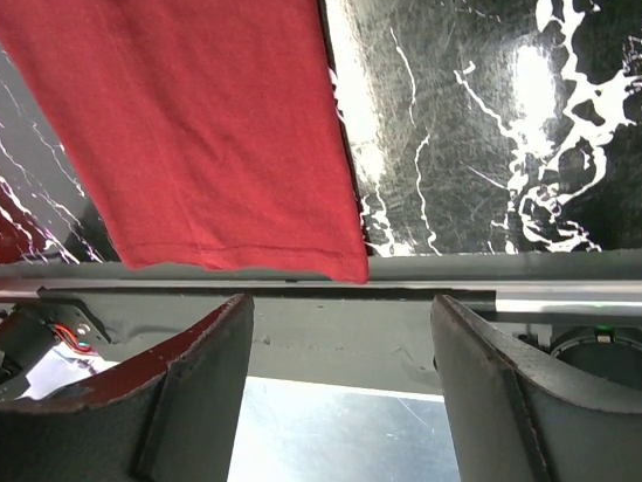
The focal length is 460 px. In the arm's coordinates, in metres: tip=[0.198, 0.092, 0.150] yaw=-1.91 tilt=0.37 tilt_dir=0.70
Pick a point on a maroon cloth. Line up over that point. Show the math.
Maroon cloth: pixel (175, 71)
Going straight down, the gripper lands at: (425, 123)
Error right in the image: about -0.153 m
Error up in the image: about 0.017 m
Image right, in the arm's axes = (cos(yaw), sin(yaw)) = (cos(-1.91), sin(-1.91)) = (-0.333, -0.943)
Image up, in the arm's axes = (-sin(yaw), cos(yaw)) = (0.943, -0.333)
Move = error right * image right + error up * image up = -0.153 * (-0.333, -0.943) + 0.017 * (0.943, -0.333) = (0.067, 0.139) m
New position = tip + move = (0.198, 0.092) + (0.067, 0.139) = (0.265, 0.231) m
Distance to move = sqrt(0.067^2 + 0.139^2) = 0.154 m
Lined up already (within 0.02 m)? 0.154 >= 0.02, so no
